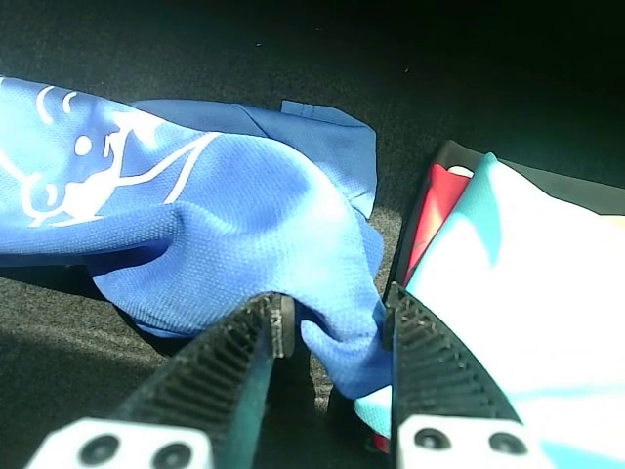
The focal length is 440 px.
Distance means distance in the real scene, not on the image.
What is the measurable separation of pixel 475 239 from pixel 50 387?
0.228 metres

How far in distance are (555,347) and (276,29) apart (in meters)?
0.223

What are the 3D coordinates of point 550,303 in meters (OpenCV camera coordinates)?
(0.103, 0.031, 0.200)

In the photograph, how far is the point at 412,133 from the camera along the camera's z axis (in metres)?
0.268

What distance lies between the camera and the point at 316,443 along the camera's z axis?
25.2 cm

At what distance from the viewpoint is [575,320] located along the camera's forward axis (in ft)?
0.654

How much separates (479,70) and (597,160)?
0.095 meters

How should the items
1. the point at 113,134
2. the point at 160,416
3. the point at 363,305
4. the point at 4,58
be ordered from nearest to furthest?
the point at 160,416
the point at 363,305
the point at 113,134
the point at 4,58

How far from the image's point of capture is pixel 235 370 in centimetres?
10.1

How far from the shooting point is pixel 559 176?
26.4 cm

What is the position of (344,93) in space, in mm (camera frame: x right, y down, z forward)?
(13, -84, 263)

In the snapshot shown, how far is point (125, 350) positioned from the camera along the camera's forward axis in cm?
23.7

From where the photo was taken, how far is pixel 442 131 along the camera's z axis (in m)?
0.270

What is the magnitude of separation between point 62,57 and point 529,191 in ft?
0.834

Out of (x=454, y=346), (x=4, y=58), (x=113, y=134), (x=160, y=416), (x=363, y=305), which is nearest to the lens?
(x=160, y=416)

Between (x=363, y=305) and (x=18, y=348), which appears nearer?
(x=363, y=305)

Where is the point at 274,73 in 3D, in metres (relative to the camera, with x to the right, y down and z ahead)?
(-0.028, -0.094, 0.257)

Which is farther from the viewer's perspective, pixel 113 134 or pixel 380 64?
pixel 380 64

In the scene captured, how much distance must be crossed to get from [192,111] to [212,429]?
0.611 feet

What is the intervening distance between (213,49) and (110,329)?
0.166 m

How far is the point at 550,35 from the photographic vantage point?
0.283m

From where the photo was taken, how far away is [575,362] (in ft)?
0.642

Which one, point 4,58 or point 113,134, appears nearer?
point 113,134
